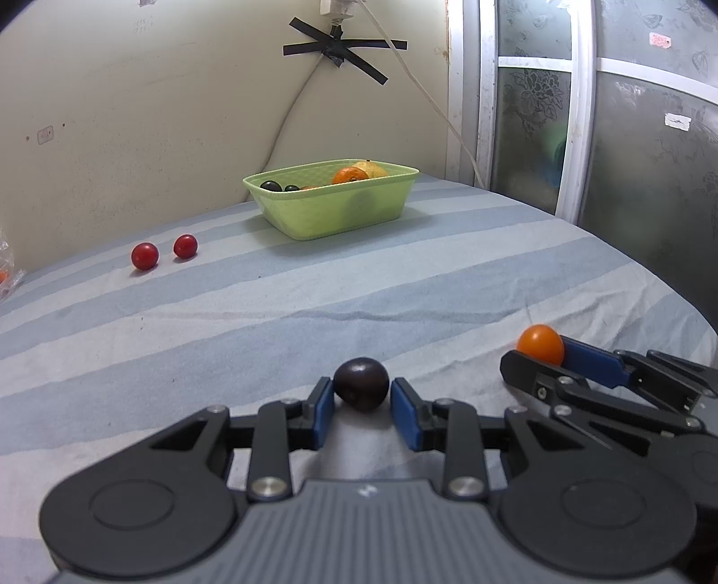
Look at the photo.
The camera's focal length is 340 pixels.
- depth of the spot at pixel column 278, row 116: 46 centimeters
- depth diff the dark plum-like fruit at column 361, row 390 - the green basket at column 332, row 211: -16 centimeters
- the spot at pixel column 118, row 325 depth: 21 centimeters
